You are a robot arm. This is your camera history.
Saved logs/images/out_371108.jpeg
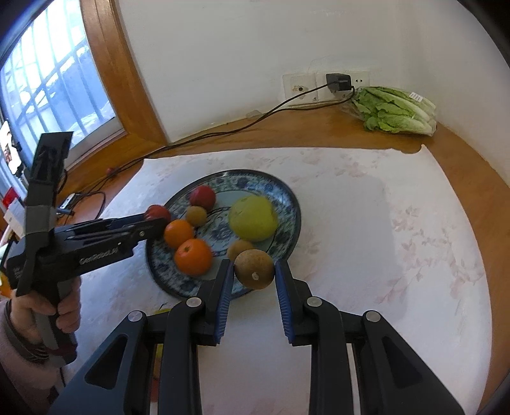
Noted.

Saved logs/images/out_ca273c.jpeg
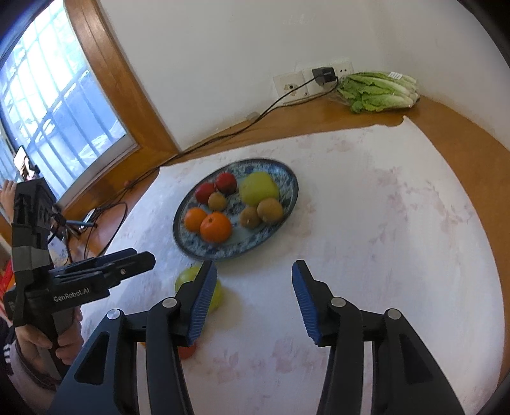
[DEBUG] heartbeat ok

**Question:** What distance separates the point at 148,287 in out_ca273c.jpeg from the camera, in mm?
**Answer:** Estimated at 222 millimeters.

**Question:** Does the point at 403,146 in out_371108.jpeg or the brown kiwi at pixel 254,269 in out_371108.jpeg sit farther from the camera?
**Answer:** The point at 403,146 in out_371108.jpeg, by depth.

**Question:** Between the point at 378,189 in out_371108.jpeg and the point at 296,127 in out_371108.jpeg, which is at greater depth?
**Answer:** My answer is the point at 296,127 in out_371108.jpeg.

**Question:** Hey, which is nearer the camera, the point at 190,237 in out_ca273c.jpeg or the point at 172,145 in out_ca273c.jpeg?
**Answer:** The point at 190,237 in out_ca273c.jpeg sits closer.

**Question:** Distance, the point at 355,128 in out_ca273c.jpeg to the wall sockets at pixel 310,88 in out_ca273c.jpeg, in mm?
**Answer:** Roughly 266 millimeters in a straight line.

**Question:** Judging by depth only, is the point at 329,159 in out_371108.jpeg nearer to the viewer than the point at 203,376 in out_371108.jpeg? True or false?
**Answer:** false

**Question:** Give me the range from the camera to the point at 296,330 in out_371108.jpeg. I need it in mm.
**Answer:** 67 millimeters.

